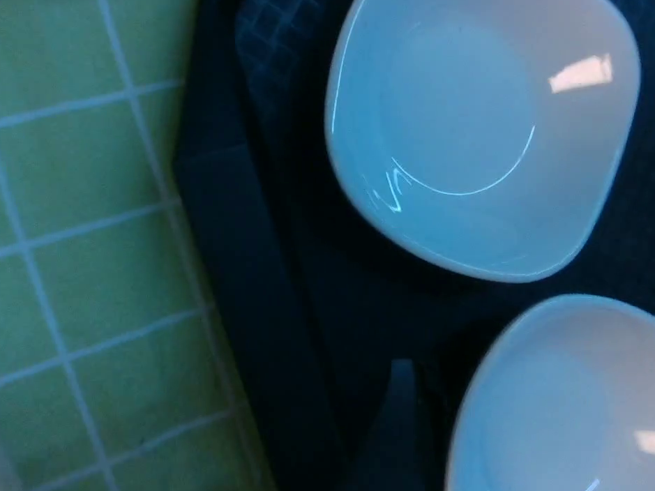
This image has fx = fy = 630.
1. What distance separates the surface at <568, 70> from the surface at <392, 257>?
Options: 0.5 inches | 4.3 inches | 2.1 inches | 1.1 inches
4.3 inches
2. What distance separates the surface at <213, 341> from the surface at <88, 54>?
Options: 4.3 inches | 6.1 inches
4.3 inches
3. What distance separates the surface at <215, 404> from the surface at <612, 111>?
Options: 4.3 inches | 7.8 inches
7.8 inches
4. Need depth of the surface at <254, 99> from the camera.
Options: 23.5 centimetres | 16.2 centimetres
23.5 centimetres
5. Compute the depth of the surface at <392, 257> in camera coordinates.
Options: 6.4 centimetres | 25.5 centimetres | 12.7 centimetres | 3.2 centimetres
25.5 centimetres
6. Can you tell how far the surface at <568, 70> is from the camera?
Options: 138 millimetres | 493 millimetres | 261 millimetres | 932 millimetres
261 millimetres
